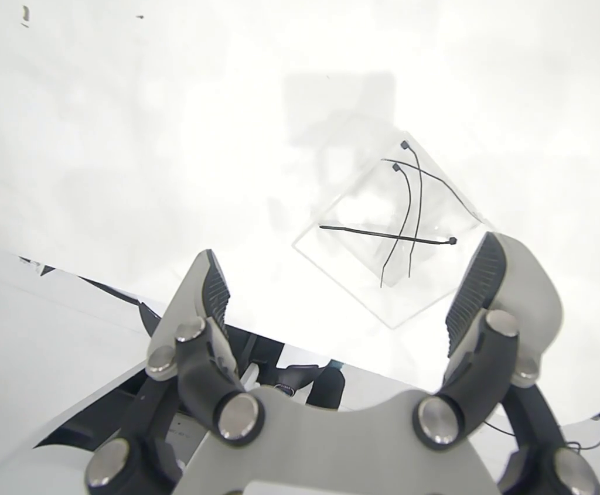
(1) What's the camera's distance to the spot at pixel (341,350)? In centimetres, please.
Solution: 26.4 cm
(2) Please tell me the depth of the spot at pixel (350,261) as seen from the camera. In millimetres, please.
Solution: 209 mm
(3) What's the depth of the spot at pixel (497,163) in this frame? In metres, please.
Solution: 0.143 m
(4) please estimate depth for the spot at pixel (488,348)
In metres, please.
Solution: 0.066 m
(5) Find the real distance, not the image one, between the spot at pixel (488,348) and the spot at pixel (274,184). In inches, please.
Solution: 6.4 in
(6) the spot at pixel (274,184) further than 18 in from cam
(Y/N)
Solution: N
